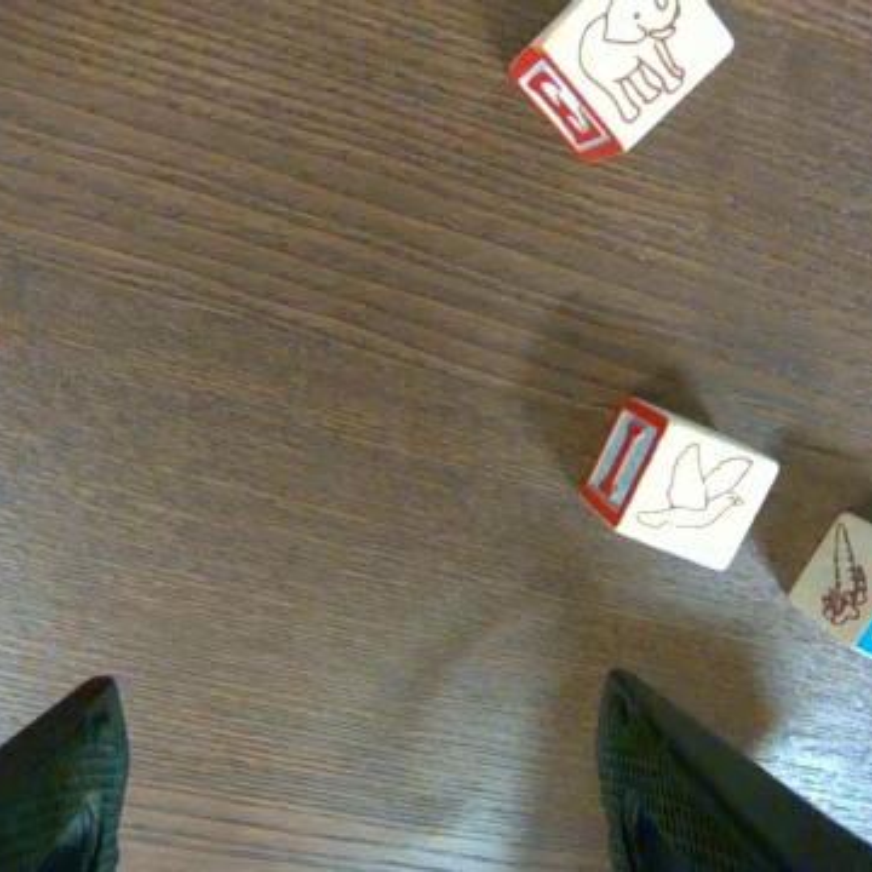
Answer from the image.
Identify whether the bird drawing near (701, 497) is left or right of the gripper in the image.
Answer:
Right.
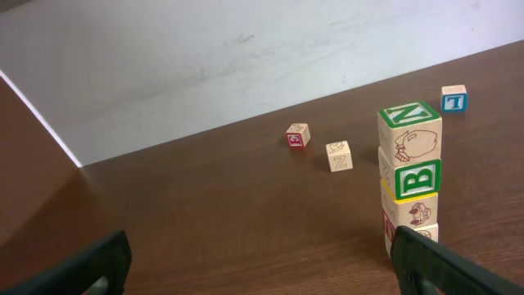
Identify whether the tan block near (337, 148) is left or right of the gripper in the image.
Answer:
Right.
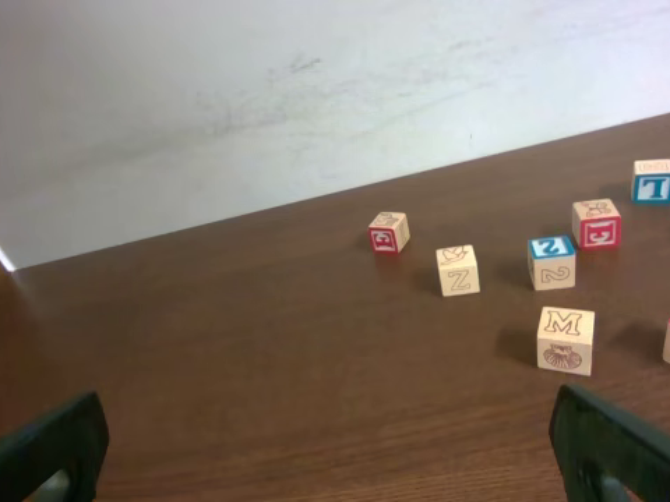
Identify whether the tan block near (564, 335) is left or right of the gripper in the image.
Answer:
Right.
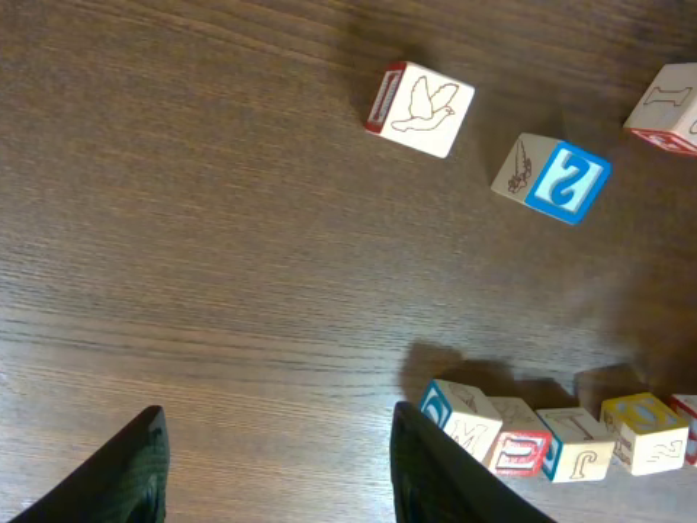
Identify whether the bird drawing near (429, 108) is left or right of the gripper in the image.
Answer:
Right.
